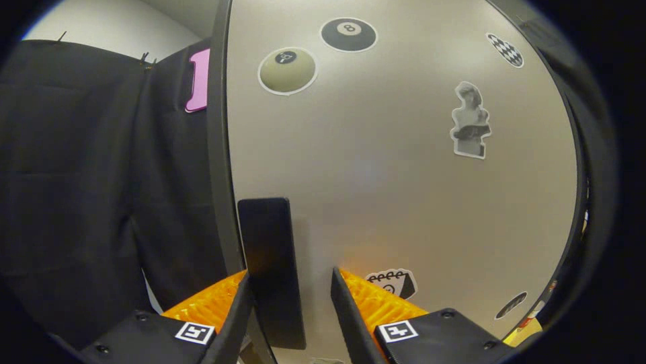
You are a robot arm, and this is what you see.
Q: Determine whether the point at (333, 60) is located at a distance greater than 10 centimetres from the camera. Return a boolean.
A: true
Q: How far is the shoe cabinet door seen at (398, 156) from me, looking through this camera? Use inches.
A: Estimated at 5.6 inches.
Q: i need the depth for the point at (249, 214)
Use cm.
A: It's roughly 12.9 centimetres from the lens.
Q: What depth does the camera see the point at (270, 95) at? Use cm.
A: Maybe 15.1 centimetres.
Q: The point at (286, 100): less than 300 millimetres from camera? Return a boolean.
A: true
